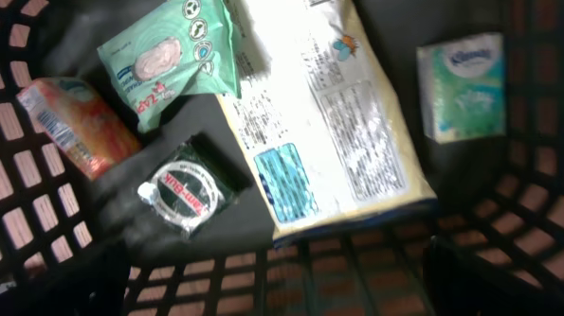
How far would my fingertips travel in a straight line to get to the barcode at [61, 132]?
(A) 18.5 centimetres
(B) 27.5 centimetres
(A)
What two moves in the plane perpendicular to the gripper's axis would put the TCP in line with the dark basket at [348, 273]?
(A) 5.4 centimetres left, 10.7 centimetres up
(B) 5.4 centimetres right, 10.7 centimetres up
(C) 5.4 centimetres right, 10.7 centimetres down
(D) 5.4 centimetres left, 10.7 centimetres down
(C)
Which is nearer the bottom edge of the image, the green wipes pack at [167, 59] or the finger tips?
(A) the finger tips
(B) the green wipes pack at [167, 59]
(A)
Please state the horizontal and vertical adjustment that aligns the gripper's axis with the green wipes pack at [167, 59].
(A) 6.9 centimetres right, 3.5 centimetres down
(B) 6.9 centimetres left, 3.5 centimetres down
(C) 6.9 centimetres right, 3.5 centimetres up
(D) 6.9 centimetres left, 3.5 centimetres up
(D)
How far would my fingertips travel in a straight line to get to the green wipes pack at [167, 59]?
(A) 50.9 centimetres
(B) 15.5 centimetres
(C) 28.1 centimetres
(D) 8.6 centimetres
(B)
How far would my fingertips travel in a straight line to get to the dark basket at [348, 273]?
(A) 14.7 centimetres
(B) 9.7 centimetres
(A)
